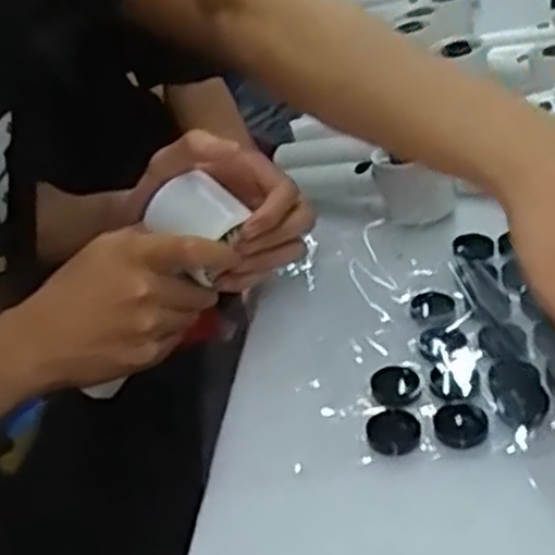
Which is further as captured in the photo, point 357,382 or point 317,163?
point 317,163

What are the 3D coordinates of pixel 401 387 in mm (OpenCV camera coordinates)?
(74, 66, 510)

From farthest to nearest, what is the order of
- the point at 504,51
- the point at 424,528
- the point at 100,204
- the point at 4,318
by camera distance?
1. the point at 504,51
2. the point at 100,204
3. the point at 4,318
4. the point at 424,528

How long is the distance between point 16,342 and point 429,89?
29.3 cm

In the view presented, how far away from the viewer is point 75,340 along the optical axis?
20.54 inches

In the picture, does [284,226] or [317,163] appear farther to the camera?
[317,163]

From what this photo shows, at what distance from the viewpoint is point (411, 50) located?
18.56 inches

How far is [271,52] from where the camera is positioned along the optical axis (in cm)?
54.6

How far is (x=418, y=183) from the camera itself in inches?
26.59

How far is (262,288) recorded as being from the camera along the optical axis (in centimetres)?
58.4

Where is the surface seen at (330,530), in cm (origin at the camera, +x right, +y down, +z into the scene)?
(2.8, 13.2, 45.4)

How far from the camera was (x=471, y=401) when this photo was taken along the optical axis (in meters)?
0.485

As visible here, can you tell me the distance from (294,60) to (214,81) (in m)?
0.570

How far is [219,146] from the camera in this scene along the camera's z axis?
0.526 meters

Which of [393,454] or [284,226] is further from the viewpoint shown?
[284,226]

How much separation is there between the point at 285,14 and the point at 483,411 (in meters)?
0.262

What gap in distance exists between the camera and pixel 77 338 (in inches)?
20.54

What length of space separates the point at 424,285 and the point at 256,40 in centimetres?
20.8

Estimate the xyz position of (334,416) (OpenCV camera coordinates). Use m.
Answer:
(0.033, 0.080, 0.496)

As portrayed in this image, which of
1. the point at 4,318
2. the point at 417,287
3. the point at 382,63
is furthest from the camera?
the point at 417,287

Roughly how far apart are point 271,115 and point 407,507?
3.666ft

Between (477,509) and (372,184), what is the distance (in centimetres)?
30.6

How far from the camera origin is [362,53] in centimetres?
49.5
